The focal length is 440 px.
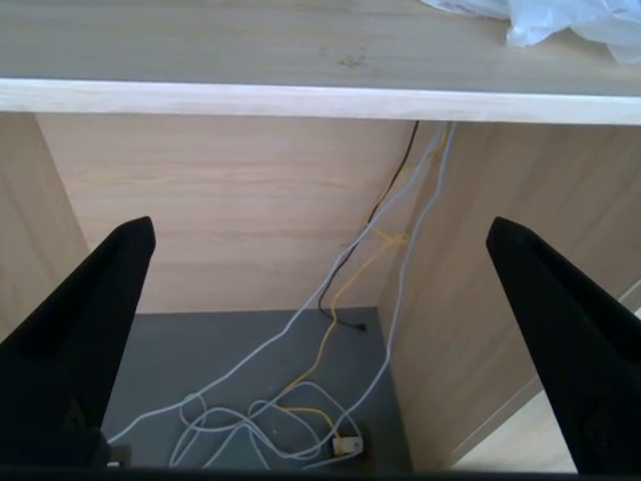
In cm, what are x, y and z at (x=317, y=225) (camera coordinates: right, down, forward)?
(-0.8, -3.1, 98.0)

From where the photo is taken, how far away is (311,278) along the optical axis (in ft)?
3.657

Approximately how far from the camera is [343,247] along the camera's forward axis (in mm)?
1045

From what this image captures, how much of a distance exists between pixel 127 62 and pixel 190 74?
37 mm

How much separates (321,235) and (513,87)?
2.451ft

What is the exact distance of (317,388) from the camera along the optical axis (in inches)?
42.23

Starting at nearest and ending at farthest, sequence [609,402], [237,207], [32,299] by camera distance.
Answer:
[609,402] < [32,299] < [237,207]

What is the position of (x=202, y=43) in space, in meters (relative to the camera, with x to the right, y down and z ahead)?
(-0.071, -0.118, 0.261)

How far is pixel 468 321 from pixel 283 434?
1.695 feet

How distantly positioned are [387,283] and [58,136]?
80.5 centimetres

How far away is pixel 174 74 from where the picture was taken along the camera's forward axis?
23.7 cm

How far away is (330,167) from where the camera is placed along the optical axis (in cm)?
87.2

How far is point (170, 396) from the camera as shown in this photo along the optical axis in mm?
1014

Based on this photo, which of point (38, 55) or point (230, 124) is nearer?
point (38, 55)

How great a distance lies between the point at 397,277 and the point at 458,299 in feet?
0.933

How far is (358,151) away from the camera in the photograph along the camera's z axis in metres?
0.852

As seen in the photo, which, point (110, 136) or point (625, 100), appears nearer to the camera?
point (625, 100)

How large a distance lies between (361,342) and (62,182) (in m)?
0.792

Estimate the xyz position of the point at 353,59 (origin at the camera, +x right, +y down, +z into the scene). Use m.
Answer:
(0.020, -0.109, 0.269)

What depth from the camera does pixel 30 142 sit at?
0.696 meters

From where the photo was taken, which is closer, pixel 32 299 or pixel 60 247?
pixel 32 299

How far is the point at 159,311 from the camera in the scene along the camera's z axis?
1.142 meters

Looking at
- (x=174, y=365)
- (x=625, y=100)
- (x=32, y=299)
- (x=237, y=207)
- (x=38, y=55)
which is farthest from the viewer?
(x=174, y=365)
